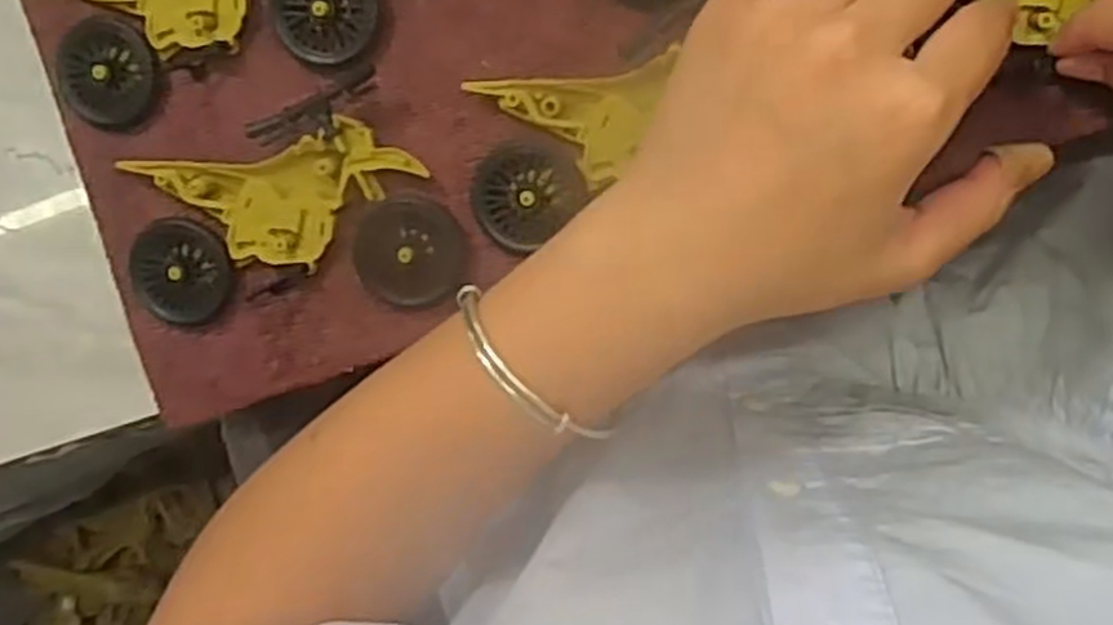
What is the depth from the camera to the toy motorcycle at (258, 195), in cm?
32.4
